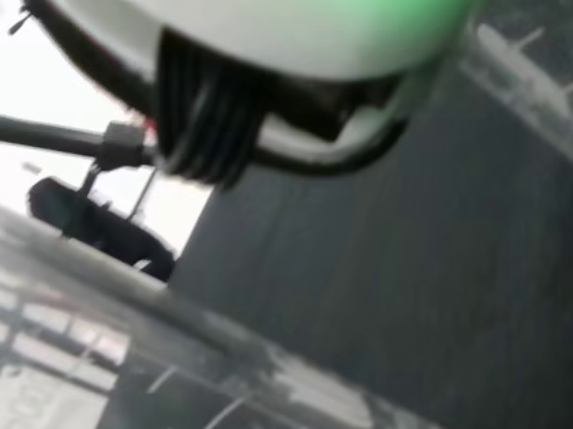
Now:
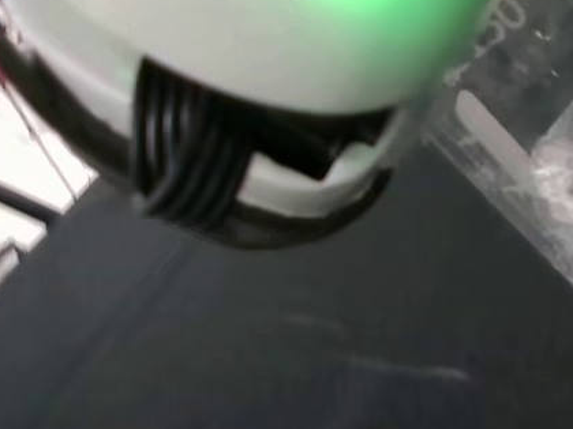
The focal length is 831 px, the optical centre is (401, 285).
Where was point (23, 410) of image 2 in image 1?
[228, 313]
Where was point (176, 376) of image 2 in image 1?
[359, 196]
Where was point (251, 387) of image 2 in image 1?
[441, 150]
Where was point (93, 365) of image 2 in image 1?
[279, 241]
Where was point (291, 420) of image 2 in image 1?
[497, 144]
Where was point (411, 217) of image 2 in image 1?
out of view
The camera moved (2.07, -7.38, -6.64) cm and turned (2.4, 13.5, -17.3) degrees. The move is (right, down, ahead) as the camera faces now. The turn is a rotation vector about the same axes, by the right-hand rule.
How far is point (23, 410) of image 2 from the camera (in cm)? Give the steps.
In image 1: (228, 313)
Lens distortion: small
Without the rotation = (228, 313) rotated by (-2.4, -13.5, 17.3) degrees = (6, 263)
Shift in y = 263 − 410 = -147 px
Pixels from centre = 263 − 285 = -22 px
Depth = (focal length × move down − pixels from centre × move ahead) ÷ shift = (831 × (-7.38) − (-22) × (-6.64)) ÷ (-147) = (-6132.78 − 146.08) ÷ (-147) = -6278.86 ÷ (-147) = 42.7 cm
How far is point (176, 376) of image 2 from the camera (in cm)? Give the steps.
In image 1: (359, 196)
Lens distortion: small
Without the rotation = (359, 196) rotated by (-2.4, -13.5, 17.3) degrees = (185, 189)
Shift in y = 189 − 376 = -187 px
Pixels from centre = 189 − 285 = -96 px
Depth = (focal length × move down − pixels from centre × move ahead) ÷ shift = (831 × (-7.38) − (-96) × (-6.64)) ÷ (-187) = (-6132.78 − 637.44) ÷ (-187) = -6770.22 ÷ (-187) = 36.2 cm
